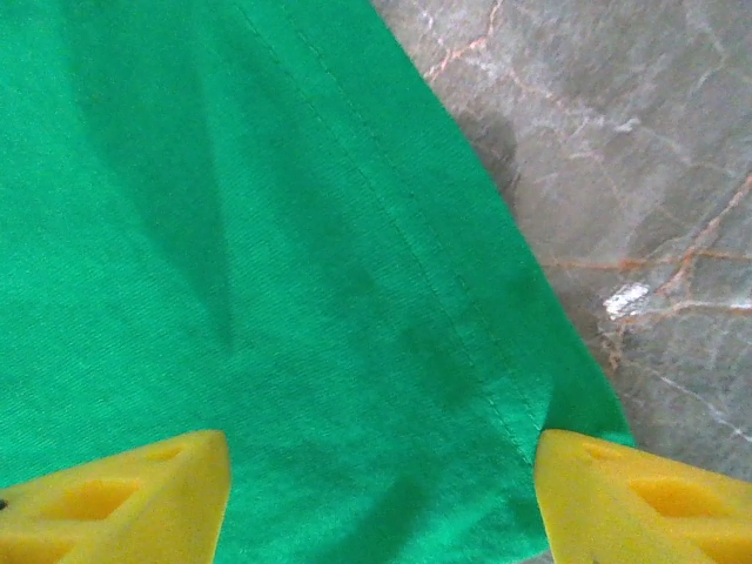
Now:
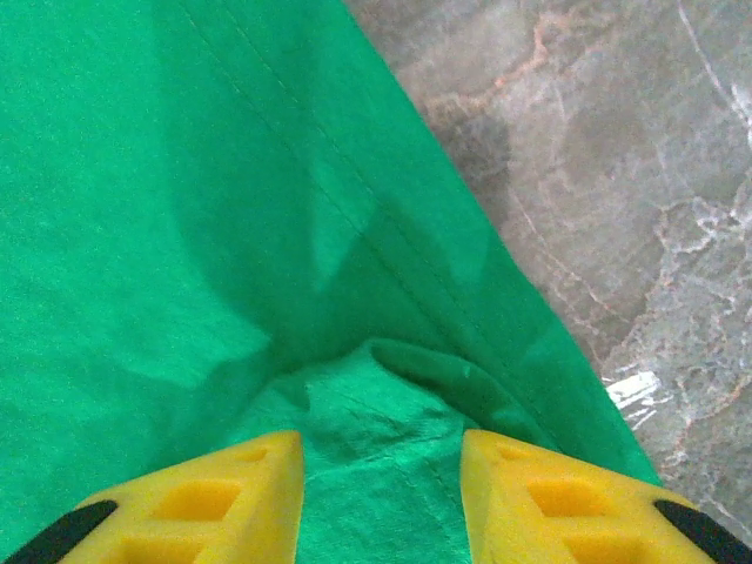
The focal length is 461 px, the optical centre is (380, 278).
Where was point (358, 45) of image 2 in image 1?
out of view
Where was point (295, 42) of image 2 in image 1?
out of view
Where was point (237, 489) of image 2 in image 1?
on the gripper
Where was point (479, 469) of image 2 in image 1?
on the gripper
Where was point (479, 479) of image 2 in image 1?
on the gripper
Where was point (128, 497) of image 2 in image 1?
on the gripper
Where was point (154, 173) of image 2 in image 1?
out of view
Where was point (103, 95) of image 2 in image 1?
out of view
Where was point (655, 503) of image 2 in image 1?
on the gripper
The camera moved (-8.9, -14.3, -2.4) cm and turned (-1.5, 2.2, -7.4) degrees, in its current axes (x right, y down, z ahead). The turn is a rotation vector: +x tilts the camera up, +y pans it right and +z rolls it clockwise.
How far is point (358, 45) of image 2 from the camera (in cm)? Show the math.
Match in image 1: out of view, so can't triangulate
Depth ≈ 8.4 cm
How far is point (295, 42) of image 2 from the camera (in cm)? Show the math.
Match in image 1: out of view, so can't triangulate
Depth ≈ 8.3 cm
